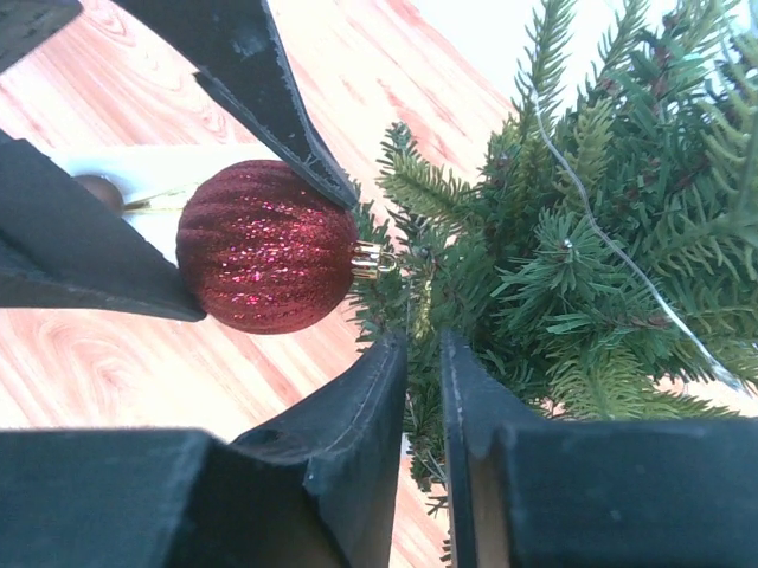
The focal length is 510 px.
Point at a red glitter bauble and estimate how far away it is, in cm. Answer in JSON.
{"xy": [265, 237], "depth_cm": 14.8}
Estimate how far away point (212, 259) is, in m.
0.148
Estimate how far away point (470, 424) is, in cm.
8.0
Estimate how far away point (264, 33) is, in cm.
9.3
